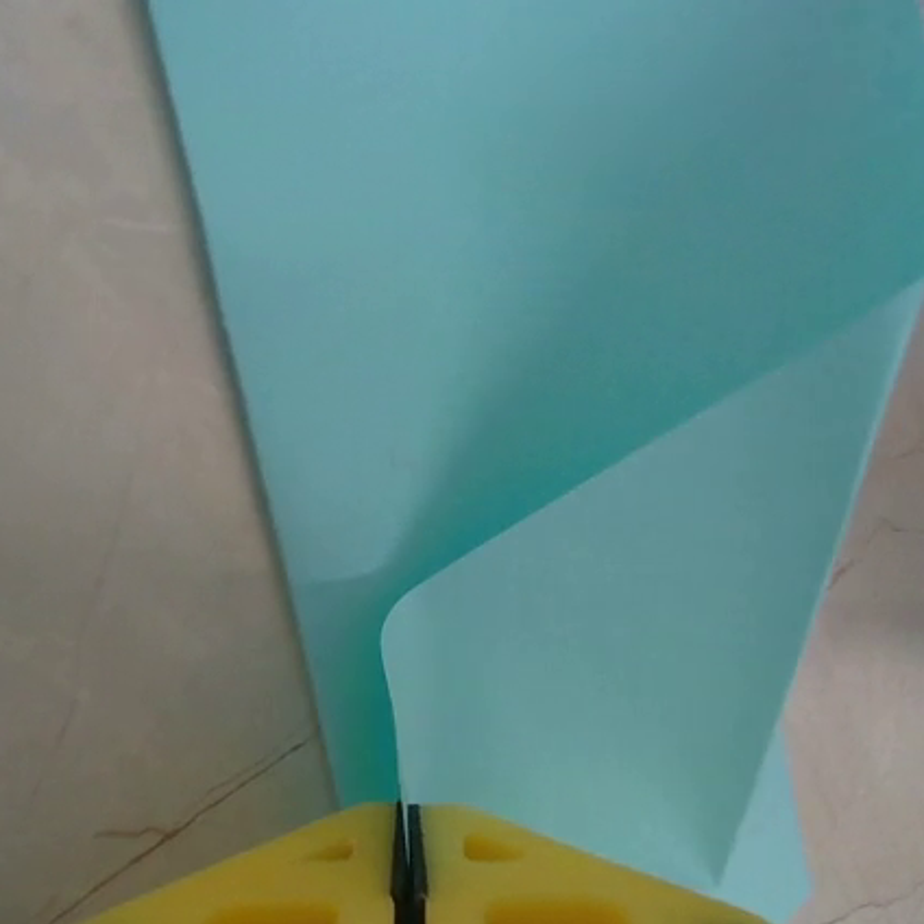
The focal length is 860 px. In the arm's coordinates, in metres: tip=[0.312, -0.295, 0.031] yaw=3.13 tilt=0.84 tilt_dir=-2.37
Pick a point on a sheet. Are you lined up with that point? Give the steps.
Sheet: pixel (589, 327)
Where the gripper would land if lowered straight down: (342, 827)
Gap right in the picture ~ 0.044 m
Gap up in the picture ~ 0.070 m
Picture right, in the arm's axes = (cos(yaw), sin(yaw)) = (cos(3.13), sin(3.13)) = (-1.000, 0.012)
Picture up, in the arm's axes = (-sin(yaw), cos(yaw)) = (-0.012, -1.000)
Move = gap right * picture right + gap up * picture up = 0.044 * (-1.000, 0.012) + 0.070 * (-0.012, -1.000) = (-0.045, -0.069) m
Goal = tip + move = (0.312, -0.295) + (-0.045, -0.069) = (0.267, -0.364) m
Length of the move = sqrt((-0.045)**2 + (-0.069)**2) = 0.082 m
Lined up (within 0.02 m)? 0.082 >= 0.02, so no
